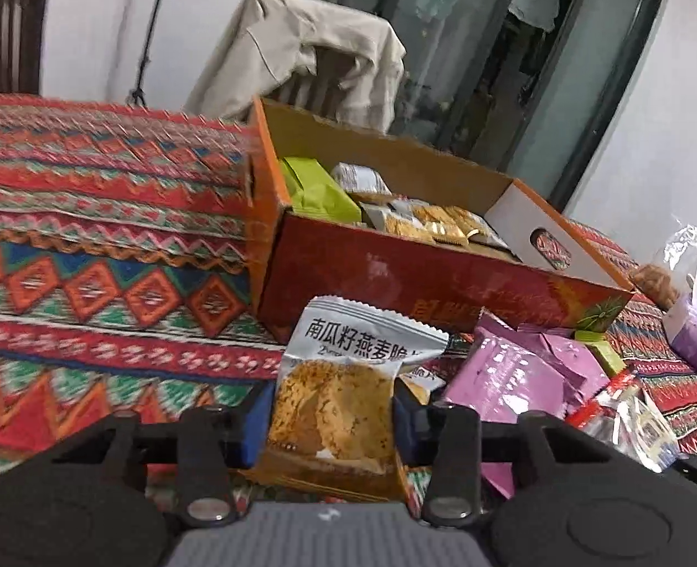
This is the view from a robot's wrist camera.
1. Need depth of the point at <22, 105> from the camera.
0.35 metres
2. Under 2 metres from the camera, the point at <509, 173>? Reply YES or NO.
NO
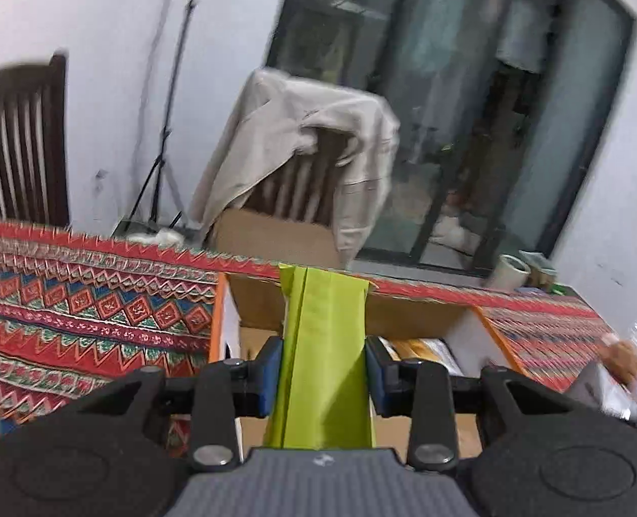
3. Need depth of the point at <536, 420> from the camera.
0.06 metres
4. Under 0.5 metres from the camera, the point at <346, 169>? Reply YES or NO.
NO
